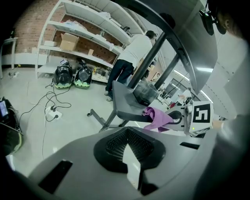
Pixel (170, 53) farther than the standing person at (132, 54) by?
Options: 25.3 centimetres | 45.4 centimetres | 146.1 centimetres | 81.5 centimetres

146.1 centimetres

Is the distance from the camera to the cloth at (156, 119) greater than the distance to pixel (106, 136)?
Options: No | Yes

Yes

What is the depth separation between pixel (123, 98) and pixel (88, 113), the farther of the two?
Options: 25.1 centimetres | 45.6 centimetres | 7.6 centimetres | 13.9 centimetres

45.6 centimetres

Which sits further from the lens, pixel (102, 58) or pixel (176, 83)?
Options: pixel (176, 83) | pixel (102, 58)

pixel (176, 83)

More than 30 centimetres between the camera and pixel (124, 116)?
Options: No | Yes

No

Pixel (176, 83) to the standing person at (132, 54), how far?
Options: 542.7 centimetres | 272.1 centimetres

542.7 centimetres

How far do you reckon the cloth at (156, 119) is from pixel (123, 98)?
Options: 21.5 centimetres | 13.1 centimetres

13.1 centimetres

